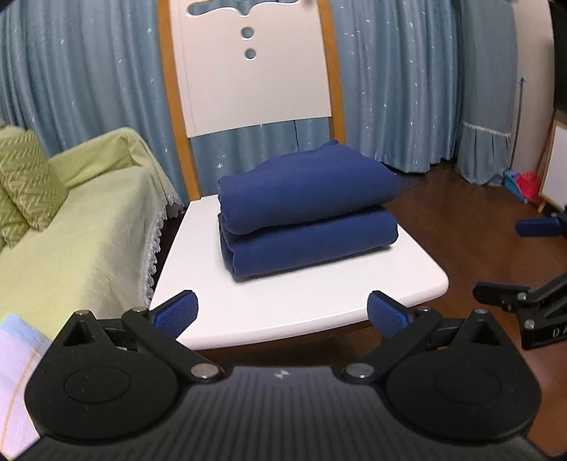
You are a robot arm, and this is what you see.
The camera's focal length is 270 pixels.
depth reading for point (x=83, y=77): 897 mm.
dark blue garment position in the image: (x=307, y=209)
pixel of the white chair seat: (x=284, y=312)
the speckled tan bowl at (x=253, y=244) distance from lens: Not in the image.
